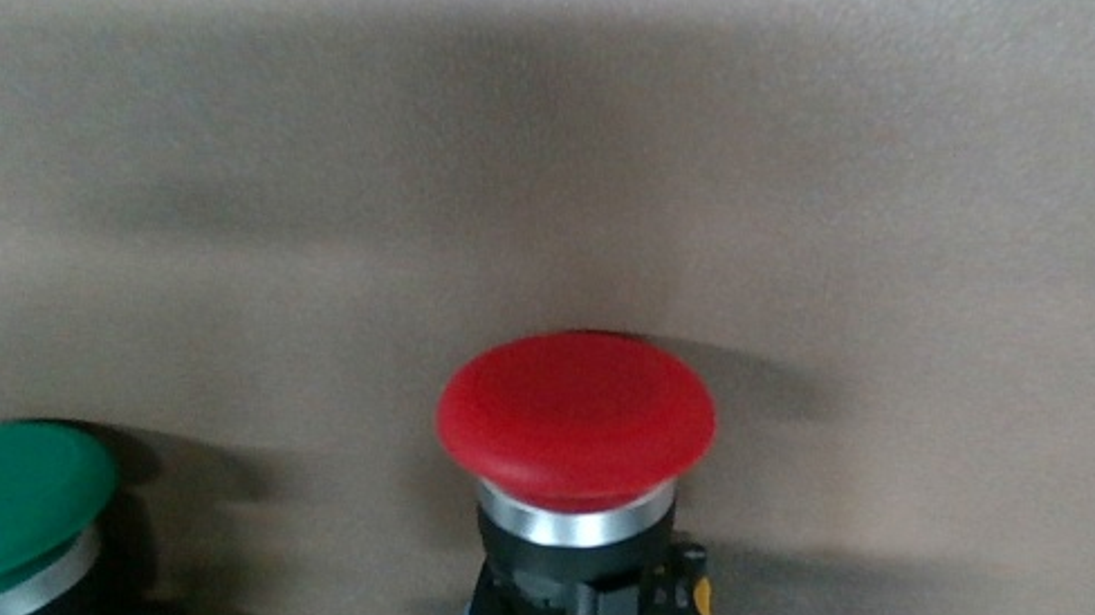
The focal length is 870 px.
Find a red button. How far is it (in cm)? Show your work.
Pixel: (577, 418)
Opposite edges: (438, 421), (714, 421)
Apparent span = 714 - 438 = 276 px
Actual span: about 3.8 cm
Distance from the camera = focal length * actual span / apparent span = 870 * 3.8 / 276 = 12.0 cm
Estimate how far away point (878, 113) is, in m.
0.12
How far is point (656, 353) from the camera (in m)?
0.13
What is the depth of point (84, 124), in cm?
12.7
